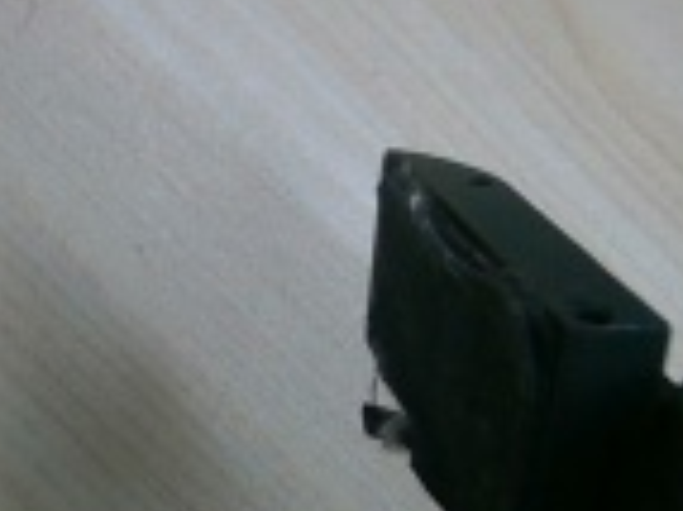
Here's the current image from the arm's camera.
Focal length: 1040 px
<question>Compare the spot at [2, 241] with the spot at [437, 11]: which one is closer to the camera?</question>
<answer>the spot at [2, 241]</answer>
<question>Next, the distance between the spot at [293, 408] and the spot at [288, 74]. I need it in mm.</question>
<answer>46 millimeters</answer>
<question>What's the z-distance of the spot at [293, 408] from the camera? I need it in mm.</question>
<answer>137 millimeters</answer>
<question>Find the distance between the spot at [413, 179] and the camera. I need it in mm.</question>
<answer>97 millimeters</answer>
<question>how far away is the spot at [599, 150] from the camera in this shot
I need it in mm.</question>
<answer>166 millimeters</answer>
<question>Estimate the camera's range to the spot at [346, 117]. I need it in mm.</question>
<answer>150 millimeters</answer>
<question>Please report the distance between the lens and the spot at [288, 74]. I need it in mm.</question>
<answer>148 millimeters</answer>
